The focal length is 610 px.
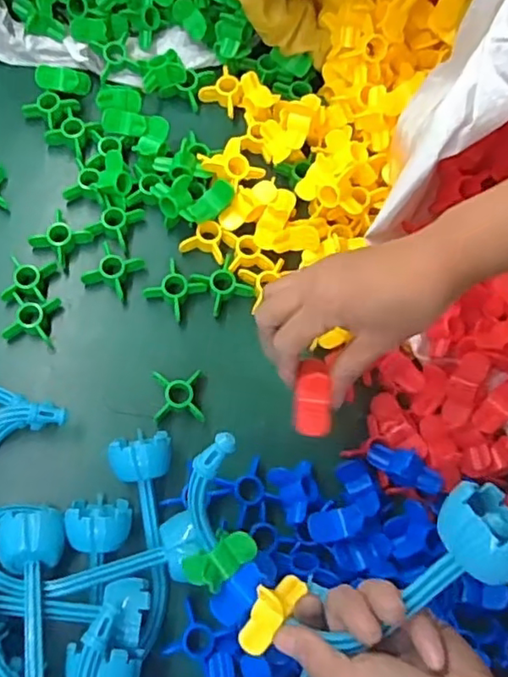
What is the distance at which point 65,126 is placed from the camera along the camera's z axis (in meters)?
0.536

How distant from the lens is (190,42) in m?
0.579

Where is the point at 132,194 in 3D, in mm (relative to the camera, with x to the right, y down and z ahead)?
(-112, -132, 533)

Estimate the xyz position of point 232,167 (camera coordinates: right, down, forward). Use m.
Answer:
(-0.021, -0.152, 0.527)

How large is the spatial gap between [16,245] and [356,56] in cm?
34.5

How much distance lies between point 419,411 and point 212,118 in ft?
1.088

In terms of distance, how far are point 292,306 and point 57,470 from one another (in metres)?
0.239

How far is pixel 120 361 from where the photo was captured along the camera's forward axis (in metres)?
0.513

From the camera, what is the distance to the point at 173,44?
22.87 inches

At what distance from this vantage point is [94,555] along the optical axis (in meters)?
0.432

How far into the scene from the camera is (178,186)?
51.3 centimetres

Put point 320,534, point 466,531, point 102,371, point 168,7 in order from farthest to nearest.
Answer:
1. point 168,7
2. point 102,371
3. point 320,534
4. point 466,531

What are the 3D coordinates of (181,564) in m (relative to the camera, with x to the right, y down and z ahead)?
(-0.052, 0.154, 0.424)

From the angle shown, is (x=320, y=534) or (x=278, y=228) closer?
(x=320, y=534)

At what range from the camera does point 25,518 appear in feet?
1.388

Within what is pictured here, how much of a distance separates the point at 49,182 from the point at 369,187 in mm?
291

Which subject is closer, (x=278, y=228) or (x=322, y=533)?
(x=322, y=533)

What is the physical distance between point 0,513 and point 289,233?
31.8 centimetres

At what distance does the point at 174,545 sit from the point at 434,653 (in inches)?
7.08

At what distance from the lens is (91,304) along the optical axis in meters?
0.523

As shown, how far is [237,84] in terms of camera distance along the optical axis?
572 mm

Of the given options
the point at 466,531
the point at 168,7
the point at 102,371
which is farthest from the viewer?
the point at 168,7

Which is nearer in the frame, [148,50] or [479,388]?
[479,388]
